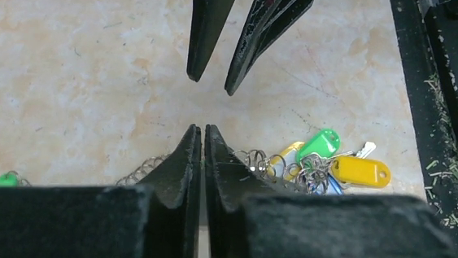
### If you scanned the image starting at its left edge, which would you reach last, the green tag at <8, 179> or the green-tagged key at <324, 142>?
(A) the green tag
(B) the green-tagged key
B

### If the green tag at <8, 179> slides left in the image, does the sideways gap between it and the green-tagged key at <324, 142> get smaller?
(A) yes
(B) no
B

